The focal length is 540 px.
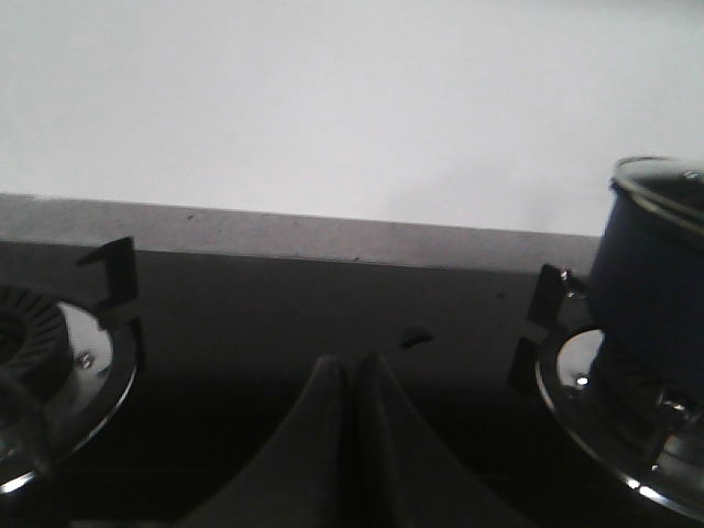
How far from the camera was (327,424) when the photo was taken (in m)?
0.084

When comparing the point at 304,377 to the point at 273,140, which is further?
the point at 273,140

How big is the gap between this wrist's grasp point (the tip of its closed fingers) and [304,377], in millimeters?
236

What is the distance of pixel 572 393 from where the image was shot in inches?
13.54

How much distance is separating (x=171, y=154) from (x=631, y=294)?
39.7 cm

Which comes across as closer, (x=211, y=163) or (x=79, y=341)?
(x=79, y=341)

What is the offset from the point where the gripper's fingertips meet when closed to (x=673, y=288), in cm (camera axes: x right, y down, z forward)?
(15.1, -1.1, 14.1)

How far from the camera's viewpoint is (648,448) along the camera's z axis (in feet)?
1.009

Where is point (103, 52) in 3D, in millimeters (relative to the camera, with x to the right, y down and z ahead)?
(-207, -158, 456)

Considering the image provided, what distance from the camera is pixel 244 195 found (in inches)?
20.86

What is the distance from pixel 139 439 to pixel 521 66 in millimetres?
431

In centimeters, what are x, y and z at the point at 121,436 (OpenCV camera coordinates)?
(-12.2, 10.3, 28.9)

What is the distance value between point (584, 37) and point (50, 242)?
0.494m

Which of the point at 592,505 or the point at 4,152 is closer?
the point at 592,505

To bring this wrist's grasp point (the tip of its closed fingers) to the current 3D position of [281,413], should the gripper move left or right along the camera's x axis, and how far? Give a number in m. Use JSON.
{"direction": "left", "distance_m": 0.041}

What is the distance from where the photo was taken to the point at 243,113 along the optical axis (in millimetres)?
492

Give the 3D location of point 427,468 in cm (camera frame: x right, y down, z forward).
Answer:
(1.0, 3.0, 7.3)

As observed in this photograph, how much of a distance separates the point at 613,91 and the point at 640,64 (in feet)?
0.107

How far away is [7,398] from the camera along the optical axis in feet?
0.880

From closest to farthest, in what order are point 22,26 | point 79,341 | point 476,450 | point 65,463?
point 65,463 < point 476,450 < point 79,341 < point 22,26

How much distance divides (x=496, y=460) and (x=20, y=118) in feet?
1.531

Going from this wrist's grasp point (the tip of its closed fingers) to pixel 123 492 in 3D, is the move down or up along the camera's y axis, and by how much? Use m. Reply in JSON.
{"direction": "down", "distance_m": 0.086}

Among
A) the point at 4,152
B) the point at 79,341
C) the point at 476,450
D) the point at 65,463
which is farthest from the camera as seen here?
the point at 4,152

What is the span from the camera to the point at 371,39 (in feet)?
1.559

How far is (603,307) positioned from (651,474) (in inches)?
3.64

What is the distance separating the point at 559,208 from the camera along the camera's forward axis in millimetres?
569

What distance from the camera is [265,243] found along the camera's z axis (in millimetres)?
486
